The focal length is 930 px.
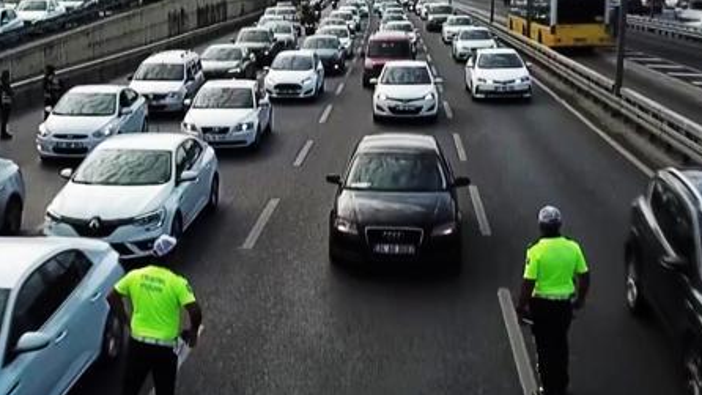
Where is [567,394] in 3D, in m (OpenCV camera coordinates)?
(1.94, 1.77, 8.66)

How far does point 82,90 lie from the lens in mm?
20640

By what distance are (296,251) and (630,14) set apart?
64.9 metres

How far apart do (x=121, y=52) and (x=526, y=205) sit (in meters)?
28.8

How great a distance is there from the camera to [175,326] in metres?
7.34

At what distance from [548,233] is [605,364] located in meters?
1.83

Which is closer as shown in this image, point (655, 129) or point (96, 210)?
point (96, 210)

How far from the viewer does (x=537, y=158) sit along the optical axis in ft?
64.7

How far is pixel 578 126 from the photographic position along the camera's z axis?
79.1ft

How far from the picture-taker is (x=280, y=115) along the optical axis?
26306mm

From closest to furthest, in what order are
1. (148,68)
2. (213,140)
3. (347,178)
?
(347,178)
(213,140)
(148,68)

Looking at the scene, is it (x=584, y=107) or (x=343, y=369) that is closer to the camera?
(x=343, y=369)

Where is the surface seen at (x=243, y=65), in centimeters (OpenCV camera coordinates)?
(-372, -456, 3171)

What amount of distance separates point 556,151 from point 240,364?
12.9 meters

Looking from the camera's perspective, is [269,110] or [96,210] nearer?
[96,210]

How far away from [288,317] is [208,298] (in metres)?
1.16

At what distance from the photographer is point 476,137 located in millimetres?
22347

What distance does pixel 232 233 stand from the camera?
1394 centimetres

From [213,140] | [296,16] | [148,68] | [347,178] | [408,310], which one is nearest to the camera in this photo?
[408,310]

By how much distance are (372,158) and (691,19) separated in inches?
1901

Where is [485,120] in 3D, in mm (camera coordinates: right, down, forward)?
(3564, -2061, 25040)

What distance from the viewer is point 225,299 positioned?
36.1 feet

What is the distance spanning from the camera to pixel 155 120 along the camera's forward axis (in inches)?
998
